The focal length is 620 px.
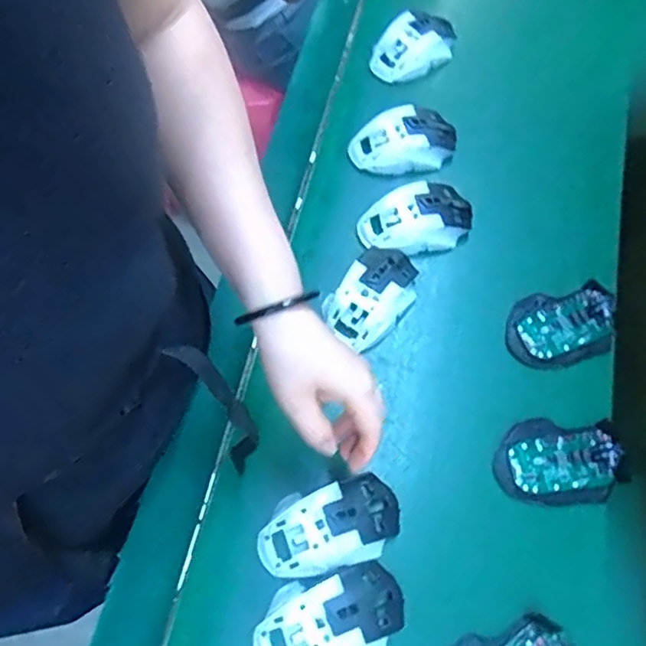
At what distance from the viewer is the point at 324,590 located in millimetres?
463

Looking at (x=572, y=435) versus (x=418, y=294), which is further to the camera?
(x=418, y=294)

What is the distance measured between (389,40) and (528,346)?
0.40 meters

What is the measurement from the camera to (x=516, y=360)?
585 millimetres

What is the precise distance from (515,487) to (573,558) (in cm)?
7.0

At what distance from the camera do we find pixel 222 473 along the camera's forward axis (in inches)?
20.61

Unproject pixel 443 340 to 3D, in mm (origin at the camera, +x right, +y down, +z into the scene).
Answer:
(115, 17, 586)

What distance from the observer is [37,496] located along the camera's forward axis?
1.199ft

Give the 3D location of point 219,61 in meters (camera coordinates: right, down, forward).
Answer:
(-0.067, -0.168, 0.396)

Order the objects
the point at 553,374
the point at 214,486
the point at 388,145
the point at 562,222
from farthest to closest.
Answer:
the point at 562,222, the point at 388,145, the point at 553,374, the point at 214,486

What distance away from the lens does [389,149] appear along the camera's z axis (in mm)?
656

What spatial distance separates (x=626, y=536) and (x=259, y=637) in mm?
314

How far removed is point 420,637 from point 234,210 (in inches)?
14.01

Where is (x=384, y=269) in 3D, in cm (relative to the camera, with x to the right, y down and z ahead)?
(6.0, -5.2, 60.1)

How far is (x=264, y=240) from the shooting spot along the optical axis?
0.41m

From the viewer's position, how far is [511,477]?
21.09 inches

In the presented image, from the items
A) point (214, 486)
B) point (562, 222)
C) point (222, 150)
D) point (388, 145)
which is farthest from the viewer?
point (562, 222)

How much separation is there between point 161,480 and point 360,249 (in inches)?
11.36

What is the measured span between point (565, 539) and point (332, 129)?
18.86 inches

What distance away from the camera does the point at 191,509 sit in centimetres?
51.4

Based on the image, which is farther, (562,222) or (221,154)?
(562,222)

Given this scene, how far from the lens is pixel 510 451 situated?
54.1cm
